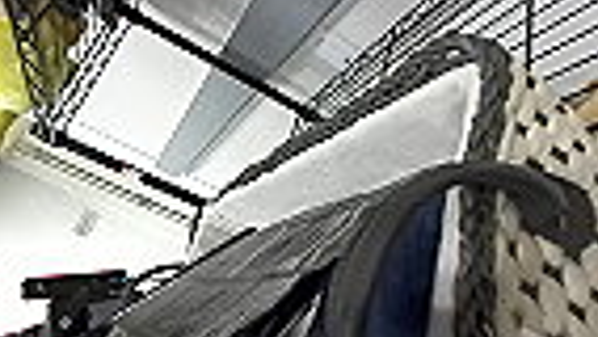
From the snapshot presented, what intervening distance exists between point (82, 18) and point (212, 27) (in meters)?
0.306

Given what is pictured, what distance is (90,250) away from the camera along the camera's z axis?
2.614 metres

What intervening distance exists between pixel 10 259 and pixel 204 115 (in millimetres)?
2258

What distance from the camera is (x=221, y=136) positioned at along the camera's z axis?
1.264m

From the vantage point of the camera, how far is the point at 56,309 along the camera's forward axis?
1.157ft

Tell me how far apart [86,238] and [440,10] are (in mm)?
2807

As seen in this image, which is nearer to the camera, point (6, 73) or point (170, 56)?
point (6, 73)

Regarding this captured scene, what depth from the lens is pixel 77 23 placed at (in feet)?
1.940

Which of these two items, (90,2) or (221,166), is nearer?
(90,2)

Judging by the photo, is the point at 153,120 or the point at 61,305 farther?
the point at 153,120

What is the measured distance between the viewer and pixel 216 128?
1165 mm

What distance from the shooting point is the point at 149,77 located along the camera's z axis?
1068 mm

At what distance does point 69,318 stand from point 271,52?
642mm

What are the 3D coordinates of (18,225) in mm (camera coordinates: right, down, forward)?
(-2004, 406, 2467)

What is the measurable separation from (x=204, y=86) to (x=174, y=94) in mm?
158

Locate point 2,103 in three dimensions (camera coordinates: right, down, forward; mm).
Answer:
(-441, -97, 515)

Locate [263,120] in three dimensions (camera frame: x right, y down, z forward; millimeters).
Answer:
(-111, -148, 1125)

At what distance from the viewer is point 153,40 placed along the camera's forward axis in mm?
921

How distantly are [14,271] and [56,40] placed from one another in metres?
2.582

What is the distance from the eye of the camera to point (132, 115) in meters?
1.306

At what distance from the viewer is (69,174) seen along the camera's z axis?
260.6cm

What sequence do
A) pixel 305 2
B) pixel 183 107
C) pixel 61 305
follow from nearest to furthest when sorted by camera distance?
1. pixel 61 305
2. pixel 305 2
3. pixel 183 107

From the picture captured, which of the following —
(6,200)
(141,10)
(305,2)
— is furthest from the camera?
(6,200)
